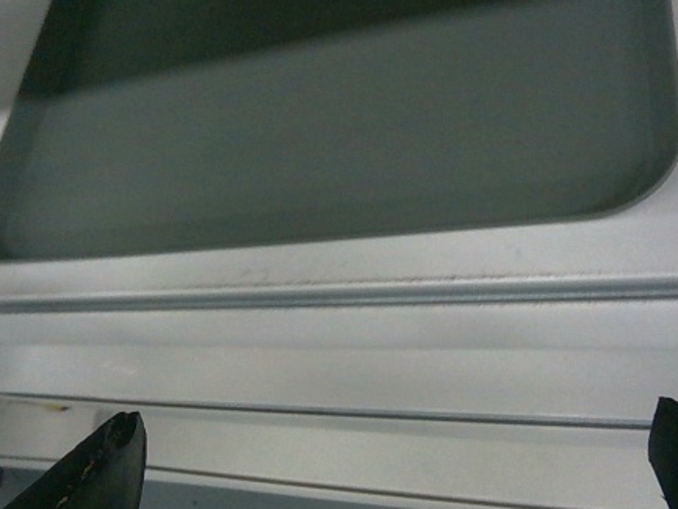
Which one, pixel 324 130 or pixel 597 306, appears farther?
pixel 324 130

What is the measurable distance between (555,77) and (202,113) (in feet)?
0.574

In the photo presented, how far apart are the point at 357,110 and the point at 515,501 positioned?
534 mm

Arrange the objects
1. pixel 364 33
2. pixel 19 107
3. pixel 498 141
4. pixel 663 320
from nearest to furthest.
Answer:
pixel 663 320 < pixel 498 141 < pixel 364 33 < pixel 19 107

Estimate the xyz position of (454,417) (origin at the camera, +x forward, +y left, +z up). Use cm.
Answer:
(50.0, -9.4, -13.1)

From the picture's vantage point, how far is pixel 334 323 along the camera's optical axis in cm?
24.7

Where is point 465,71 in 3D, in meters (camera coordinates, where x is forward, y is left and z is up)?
(0.276, -0.055, 0.079)

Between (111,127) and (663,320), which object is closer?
(663,320)

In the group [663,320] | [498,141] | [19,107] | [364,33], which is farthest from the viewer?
[19,107]

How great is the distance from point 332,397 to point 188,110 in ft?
0.956

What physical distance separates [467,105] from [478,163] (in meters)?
0.031

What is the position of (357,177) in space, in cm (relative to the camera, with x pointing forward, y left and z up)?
(27.3, -0.8, 3.3)

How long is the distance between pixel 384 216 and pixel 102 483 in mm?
187

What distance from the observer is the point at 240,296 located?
0.266 m

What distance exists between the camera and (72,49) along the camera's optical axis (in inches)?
16.07

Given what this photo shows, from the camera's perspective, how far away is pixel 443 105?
27.2cm

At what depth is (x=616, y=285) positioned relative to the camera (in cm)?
21.0

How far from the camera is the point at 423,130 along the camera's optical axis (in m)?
0.270

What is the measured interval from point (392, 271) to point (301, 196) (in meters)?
0.062

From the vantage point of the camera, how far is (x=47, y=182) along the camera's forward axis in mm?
354

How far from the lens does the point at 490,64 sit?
0.272 metres

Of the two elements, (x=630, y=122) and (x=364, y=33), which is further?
(x=364, y=33)

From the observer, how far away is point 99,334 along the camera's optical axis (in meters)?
0.298
